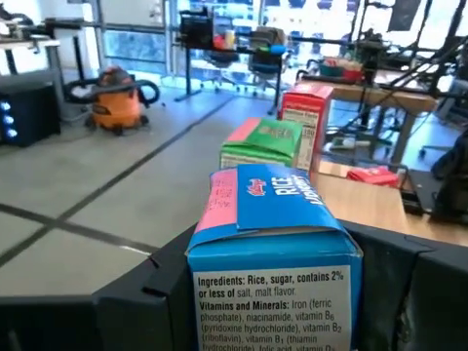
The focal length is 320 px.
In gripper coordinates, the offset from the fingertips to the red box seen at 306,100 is 60 mm to the right, 21 mm up and 226 mm forward.
